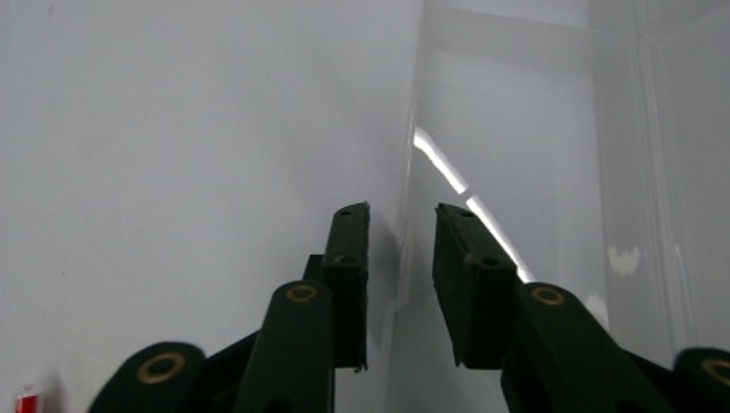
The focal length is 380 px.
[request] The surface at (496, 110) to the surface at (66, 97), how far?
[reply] roughly 15.1 cm
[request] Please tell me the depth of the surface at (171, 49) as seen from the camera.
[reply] roughly 13.7 cm
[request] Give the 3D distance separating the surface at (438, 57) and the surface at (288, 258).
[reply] roughly 9.2 cm
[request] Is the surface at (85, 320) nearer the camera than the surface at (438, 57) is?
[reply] yes
